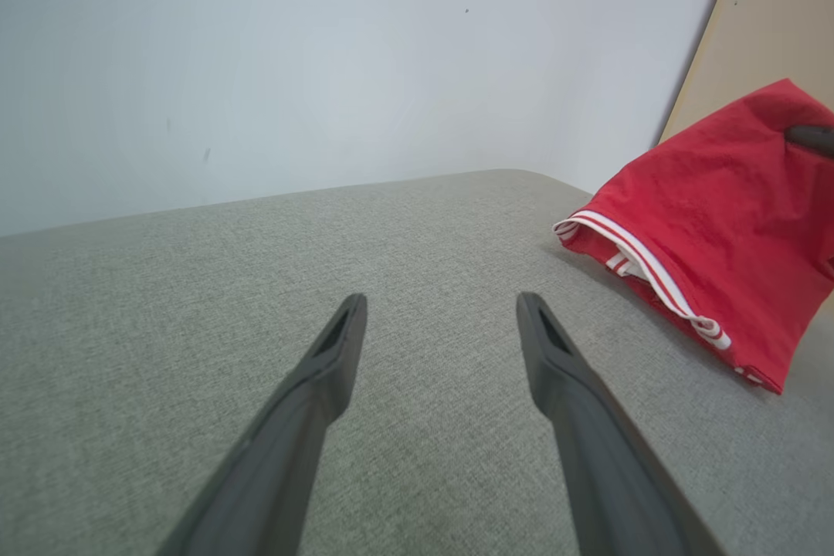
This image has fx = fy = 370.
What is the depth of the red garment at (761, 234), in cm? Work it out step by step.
Physical size ~ 15.3 cm
Opposite edges: (659, 145), (828, 293)
Size in pixels = sqrt((828 - 659)**2 + (293 - 145)**2) = 225 px
Distance = focal length * physical size / size in pixels = 370 * 15.3 / 225 = 25.2 cm
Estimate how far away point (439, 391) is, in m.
0.171
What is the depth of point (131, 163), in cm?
37.8
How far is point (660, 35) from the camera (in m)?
0.846
